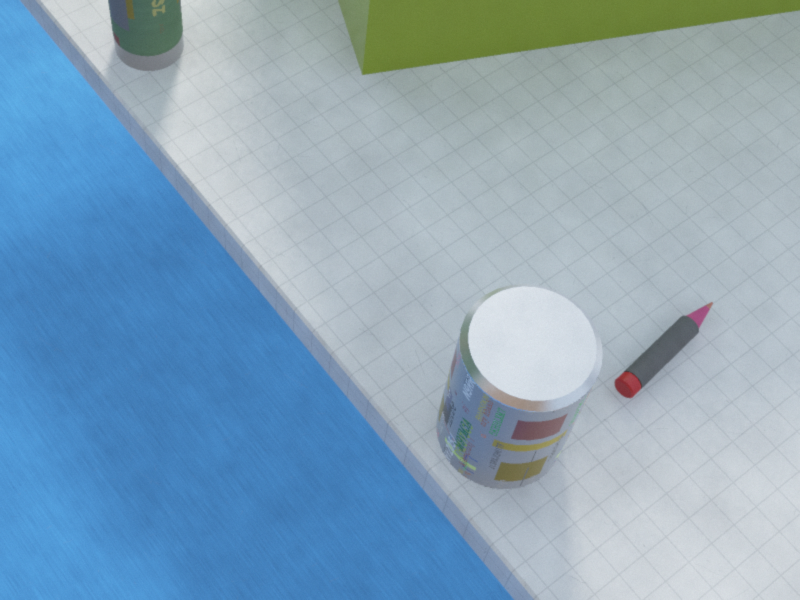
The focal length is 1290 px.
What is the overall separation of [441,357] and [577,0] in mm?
272

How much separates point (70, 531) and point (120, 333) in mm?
237

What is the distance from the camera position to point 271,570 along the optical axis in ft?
4.366

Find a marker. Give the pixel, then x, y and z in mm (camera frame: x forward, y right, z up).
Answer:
(660, 352), at (770, 156, -31)

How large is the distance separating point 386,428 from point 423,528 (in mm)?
638

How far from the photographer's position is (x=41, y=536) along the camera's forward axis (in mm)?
1327

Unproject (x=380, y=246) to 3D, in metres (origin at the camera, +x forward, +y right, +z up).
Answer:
(0.807, -0.012, 0.034)

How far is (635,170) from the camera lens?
2.809ft

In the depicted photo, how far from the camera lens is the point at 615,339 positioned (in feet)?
2.587

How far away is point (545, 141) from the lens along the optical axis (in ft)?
2.827

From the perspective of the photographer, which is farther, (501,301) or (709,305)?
(709,305)

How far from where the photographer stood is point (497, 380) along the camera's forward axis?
642 millimetres

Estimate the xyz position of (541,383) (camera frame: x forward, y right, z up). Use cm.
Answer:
(64.3, 7.1, -4.2)

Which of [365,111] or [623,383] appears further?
[365,111]

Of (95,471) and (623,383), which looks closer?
(623,383)

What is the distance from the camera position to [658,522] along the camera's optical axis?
0.730m

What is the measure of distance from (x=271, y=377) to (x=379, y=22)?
67.7cm

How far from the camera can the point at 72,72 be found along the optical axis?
1.636m
